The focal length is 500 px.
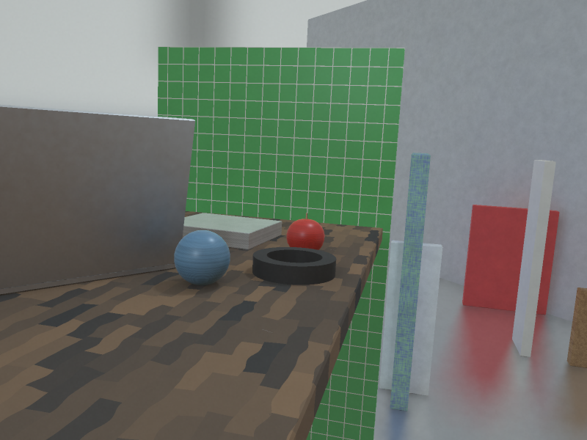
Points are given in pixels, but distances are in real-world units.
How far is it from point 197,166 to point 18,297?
82.5 cm

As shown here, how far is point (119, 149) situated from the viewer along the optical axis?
56.7cm

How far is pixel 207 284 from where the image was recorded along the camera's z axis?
1.971 ft

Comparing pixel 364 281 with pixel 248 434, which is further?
pixel 364 281

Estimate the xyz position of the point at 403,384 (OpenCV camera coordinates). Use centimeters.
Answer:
(45.9, 68.4, 207.0)

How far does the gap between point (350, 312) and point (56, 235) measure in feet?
1.110

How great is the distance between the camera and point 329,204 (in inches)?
49.33

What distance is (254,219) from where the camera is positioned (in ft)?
3.097

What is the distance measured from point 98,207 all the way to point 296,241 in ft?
1.006

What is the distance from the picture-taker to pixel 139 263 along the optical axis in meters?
0.633

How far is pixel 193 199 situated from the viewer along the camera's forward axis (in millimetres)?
1340

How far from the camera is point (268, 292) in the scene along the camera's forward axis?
58.7cm

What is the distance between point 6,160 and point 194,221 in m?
0.413

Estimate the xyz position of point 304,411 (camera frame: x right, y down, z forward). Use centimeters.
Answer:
(0.8, 12.9, 33.7)

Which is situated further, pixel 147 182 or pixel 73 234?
pixel 147 182

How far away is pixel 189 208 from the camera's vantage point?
4.416ft

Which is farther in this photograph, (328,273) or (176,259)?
(328,273)
